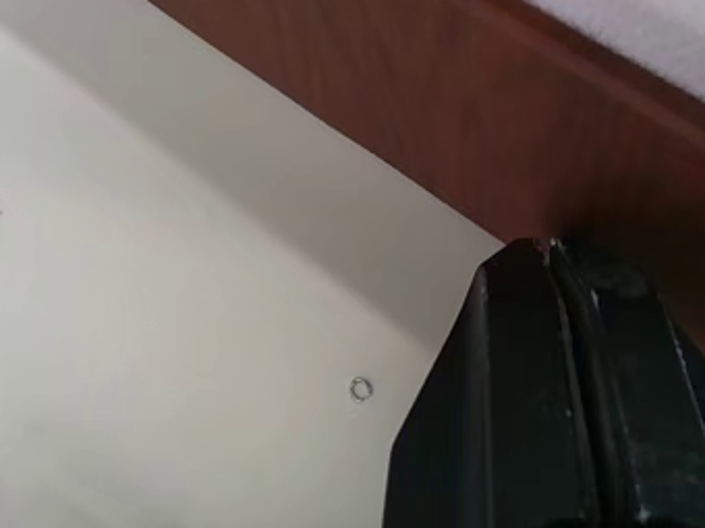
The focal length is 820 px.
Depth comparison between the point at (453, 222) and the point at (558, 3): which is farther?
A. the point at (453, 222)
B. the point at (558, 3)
A.
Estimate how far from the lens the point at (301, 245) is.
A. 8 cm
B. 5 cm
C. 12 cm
C.
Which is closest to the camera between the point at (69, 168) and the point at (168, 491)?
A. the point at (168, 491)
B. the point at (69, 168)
A.
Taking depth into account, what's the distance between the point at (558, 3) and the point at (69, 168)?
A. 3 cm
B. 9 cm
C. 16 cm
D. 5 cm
B.
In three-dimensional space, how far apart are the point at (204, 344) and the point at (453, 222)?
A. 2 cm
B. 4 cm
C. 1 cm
B.
